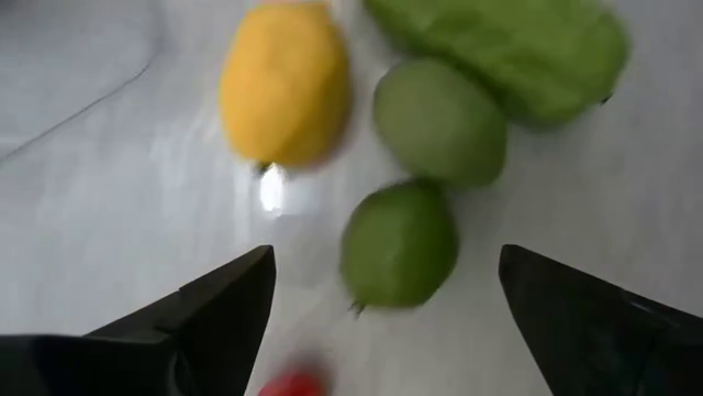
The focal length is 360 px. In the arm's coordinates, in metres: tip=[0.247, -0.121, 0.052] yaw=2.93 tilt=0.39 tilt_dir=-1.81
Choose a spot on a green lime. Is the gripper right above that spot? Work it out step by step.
Green lime: at (398, 242)
Where the gripper would land: (380, 252)
Error right in the picture: about 0.007 m
Error up in the picture: about 0.004 m
Picture right, in the arm's axes = (cos(yaw), sin(yaw)) = (cos(2.93), sin(2.93)) = (-0.978, 0.210)
Picture up, in the arm's axes = (-sin(yaw), cos(yaw)) = (-0.210, -0.978)
Move = error right * picture right + error up * picture up = 0.007 * (-0.978, 0.210) + 0.004 * (-0.210, -0.978) = (-0.008, -0.002) m
Target = tip + move = (0.247, -0.121) + (-0.008, -0.002) = (0.239, -0.123) m
Distance to move = sqrt((-0.008)^2 + (-0.002)^2) = 0.008 m
Lined up (within 0.02 m)? 0.008 < 0.02, so yes
